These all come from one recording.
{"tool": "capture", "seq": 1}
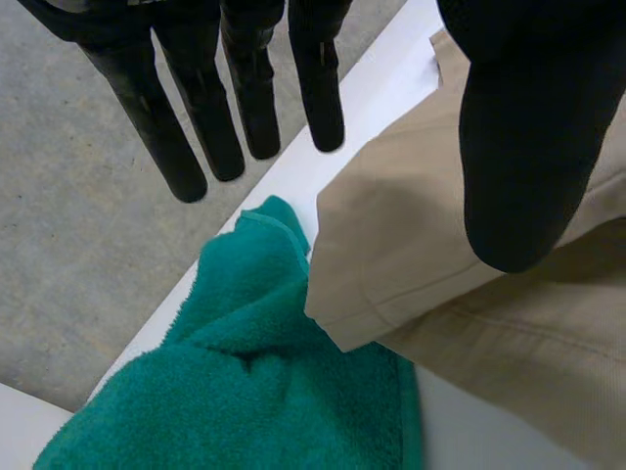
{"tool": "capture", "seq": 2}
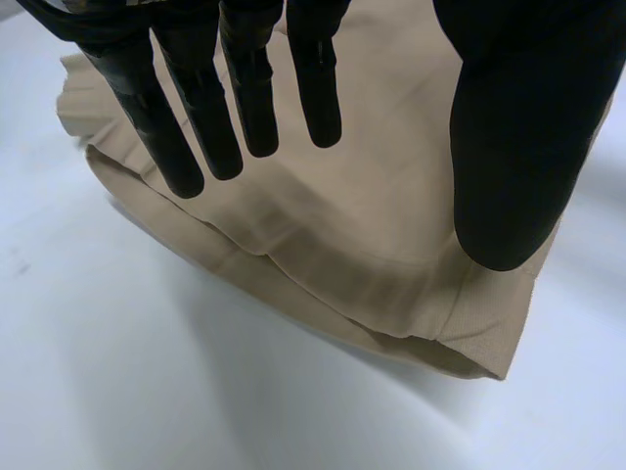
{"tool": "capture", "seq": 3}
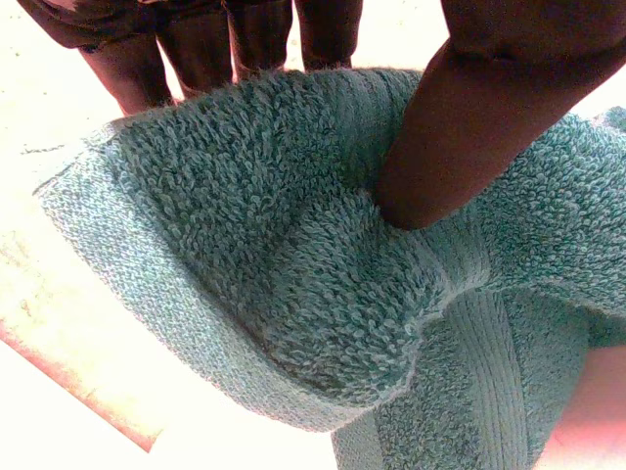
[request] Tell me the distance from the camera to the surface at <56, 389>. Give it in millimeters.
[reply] 596 mm
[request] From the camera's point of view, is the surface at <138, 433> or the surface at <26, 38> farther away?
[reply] The surface at <138, 433>
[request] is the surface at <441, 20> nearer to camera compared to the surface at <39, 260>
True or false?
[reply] False
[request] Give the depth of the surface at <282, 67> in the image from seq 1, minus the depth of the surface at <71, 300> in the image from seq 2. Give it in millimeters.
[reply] 345 mm
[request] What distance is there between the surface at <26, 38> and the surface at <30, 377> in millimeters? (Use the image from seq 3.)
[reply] 505 mm
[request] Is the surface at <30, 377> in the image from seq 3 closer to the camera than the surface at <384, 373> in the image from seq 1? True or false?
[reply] False
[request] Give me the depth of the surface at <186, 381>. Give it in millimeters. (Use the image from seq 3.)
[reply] 682 mm
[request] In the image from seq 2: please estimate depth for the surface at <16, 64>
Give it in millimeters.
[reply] 454 mm
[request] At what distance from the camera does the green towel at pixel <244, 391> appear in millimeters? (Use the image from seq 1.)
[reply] 204 mm
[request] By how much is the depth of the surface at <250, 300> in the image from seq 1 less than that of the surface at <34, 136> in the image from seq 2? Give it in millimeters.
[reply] 86 mm
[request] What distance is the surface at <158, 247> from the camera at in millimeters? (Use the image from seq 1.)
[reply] 546 mm
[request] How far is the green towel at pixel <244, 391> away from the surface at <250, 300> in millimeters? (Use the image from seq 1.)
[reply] 69 mm
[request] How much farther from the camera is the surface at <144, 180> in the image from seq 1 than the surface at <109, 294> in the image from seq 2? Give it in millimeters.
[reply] 277 mm
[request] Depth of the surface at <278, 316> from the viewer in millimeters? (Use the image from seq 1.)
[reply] 220 mm
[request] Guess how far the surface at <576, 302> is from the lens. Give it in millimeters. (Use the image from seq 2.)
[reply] 226 mm
